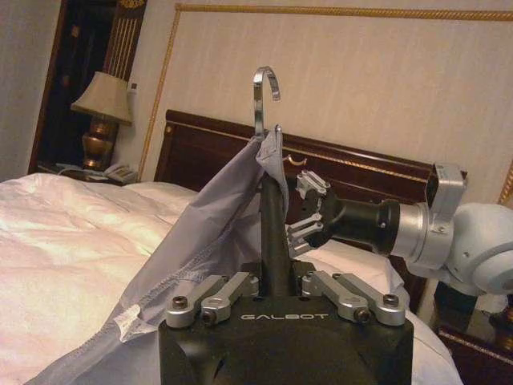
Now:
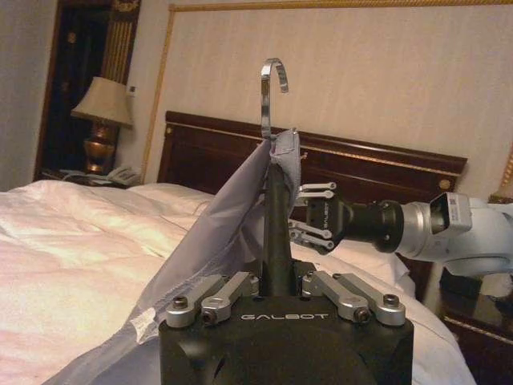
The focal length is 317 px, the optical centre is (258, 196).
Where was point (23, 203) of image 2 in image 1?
[16, 195]
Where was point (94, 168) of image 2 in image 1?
[91, 163]
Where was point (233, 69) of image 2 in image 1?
[236, 71]
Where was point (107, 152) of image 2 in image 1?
[105, 148]
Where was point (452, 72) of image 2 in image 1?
[455, 85]
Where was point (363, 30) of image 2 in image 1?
[368, 39]
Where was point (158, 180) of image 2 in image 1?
[155, 179]
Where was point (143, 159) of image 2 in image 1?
[141, 157]
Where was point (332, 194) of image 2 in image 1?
moved
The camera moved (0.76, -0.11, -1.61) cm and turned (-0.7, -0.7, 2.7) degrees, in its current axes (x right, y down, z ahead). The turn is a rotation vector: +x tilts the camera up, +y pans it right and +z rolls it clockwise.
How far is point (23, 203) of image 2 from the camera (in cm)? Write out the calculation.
Same point in image 1: (16, 195)
Lens distortion: small
Without the rotation = (16, 195) rotated by (0.7, 0.7, -2.7) degrees = (22, 202)
Shift in x = 22 - 23 = -1 px, too small to triangulate
Depth by eye ≈ 135.8 cm
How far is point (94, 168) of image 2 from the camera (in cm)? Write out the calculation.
Same point in image 1: (91, 163)
Lens distortion: small
Without the rotation = (91, 163) rotated by (0.7, 0.7, -2.7) degrees = (94, 167)
Shift in y = 167 - 168 = -1 px, too small to triangulate
Depth by eye ≈ 248.1 cm
